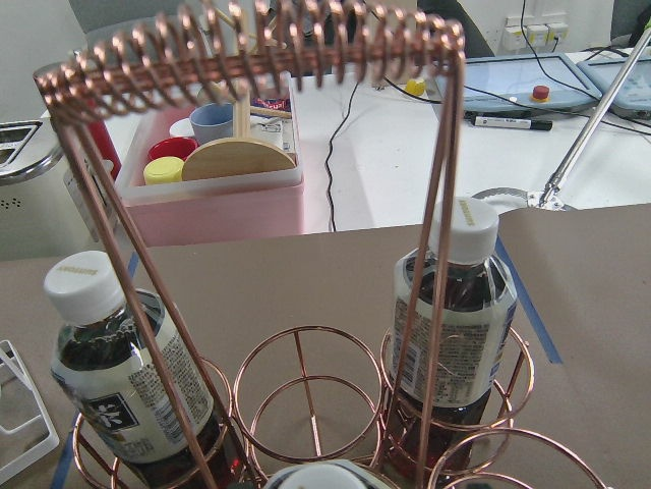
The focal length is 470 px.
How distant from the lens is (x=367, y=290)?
0.476 m

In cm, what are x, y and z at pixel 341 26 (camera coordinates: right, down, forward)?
(0.3, -4.5, 9.6)

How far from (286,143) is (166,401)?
512mm

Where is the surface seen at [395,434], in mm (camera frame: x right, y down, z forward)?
(45, 122, 309)

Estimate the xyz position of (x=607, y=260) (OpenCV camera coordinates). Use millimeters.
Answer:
(288, 13, 483)

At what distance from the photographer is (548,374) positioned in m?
0.393

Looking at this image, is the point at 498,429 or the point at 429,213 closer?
the point at 429,213

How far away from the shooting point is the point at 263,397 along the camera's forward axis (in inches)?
15.64

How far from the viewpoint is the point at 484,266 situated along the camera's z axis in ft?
0.735

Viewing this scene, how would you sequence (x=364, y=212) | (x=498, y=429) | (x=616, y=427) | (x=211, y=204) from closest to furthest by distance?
1. (x=498, y=429)
2. (x=616, y=427)
3. (x=211, y=204)
4. (x=364, y=212)

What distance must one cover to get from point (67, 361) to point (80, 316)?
1.06 inches

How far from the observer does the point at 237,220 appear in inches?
25.33

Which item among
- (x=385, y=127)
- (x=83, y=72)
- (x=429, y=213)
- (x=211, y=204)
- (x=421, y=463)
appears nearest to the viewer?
(x=83, y=72)

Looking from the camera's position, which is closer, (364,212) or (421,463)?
(421,463)

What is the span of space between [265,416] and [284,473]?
0.235m

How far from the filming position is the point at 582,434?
35.4 centimetres

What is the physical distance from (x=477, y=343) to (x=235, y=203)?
0.452 metres

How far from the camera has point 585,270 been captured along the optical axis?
47.5cm

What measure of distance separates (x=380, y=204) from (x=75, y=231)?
43.2 cm

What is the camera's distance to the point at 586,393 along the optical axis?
1.239 feet

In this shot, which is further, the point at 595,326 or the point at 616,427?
the point at 595,326

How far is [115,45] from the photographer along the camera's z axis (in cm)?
9.8

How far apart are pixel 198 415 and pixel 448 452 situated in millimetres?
134
